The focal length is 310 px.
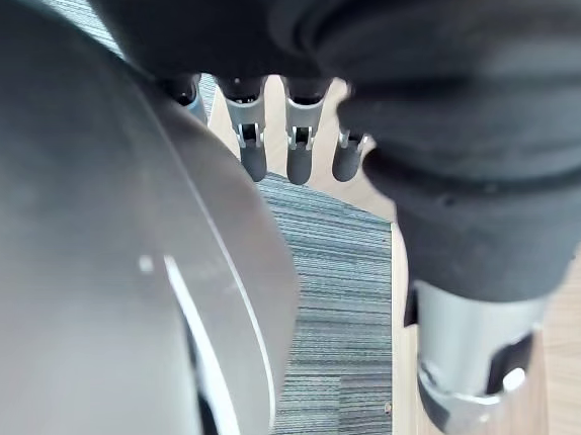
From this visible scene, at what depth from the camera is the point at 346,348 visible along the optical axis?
0.587m

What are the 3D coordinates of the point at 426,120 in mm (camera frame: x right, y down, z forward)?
(18, -12, 40)

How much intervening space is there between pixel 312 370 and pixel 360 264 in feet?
0.755

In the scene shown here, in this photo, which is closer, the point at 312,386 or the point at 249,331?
the point at 249,331

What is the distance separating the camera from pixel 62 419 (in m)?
0.037

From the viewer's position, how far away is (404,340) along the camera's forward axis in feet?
1.960

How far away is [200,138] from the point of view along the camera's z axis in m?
0.074

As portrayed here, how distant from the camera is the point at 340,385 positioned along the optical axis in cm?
56.6

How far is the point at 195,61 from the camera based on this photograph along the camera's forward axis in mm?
65

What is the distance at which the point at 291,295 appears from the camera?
81mm

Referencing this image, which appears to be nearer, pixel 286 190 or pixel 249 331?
pixel 249 331

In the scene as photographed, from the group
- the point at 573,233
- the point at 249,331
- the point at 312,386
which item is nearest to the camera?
the point at 573,233

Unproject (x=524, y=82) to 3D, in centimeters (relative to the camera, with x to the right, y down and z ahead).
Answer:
(2.5, -1.4, 3.3)

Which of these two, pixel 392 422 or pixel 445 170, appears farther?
pixel 392 422

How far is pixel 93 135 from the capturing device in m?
0.050

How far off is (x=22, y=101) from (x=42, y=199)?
0.59 inches

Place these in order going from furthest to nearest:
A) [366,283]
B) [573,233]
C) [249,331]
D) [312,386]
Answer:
[366,283] → [312,386] → [249,331] → [573,233]

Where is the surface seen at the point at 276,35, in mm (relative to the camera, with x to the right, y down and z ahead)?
(-2, -30, 52)

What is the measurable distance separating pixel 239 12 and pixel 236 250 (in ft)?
0.136

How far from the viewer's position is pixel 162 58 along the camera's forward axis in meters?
0.065

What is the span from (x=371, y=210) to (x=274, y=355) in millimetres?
571

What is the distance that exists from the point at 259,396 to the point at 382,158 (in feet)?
0.167

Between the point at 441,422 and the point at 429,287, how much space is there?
1.46 inches
